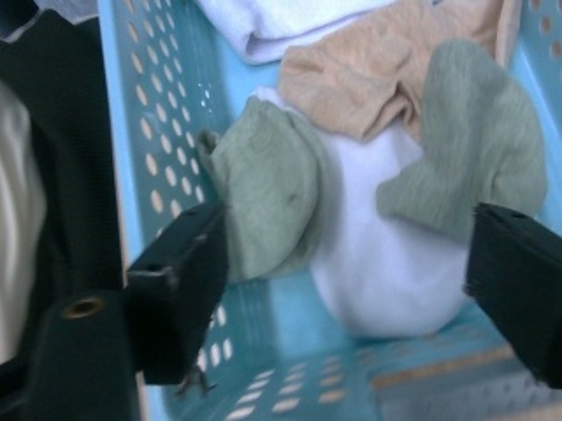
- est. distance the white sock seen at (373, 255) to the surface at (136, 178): 10 centimetres
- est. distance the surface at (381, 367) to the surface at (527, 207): 9 centimetres
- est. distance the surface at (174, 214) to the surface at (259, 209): 4 centimetres
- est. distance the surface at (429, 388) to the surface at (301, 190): 9 centimetres
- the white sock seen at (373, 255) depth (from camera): 17 centimetres
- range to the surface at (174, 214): 16 centimetres
